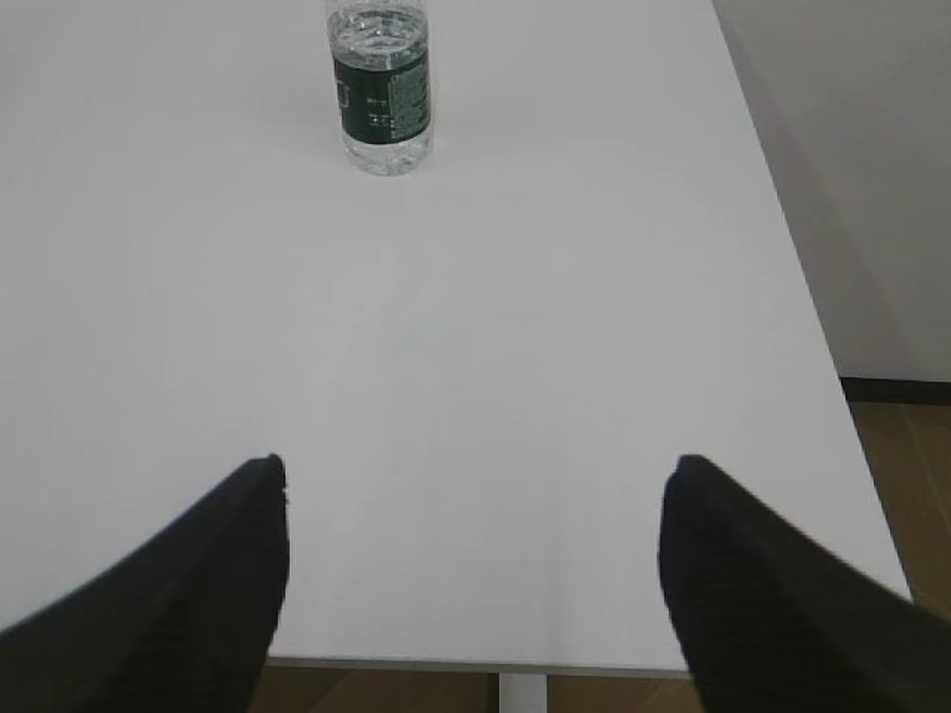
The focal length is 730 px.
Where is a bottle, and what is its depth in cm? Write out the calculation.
Pixel: (384, 82)
Opposite edges: (336, 89), (430, 85)
Apparent span = √((430 - 336)² + (89 - 85)²) = 94 px
True span ≈ 5.7 cm
Depth = focal length · true span / apparent span = 730 · 5.7 / 94 = 44.3 cm
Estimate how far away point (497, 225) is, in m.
0.468
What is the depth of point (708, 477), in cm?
10.6
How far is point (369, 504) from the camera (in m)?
0.341
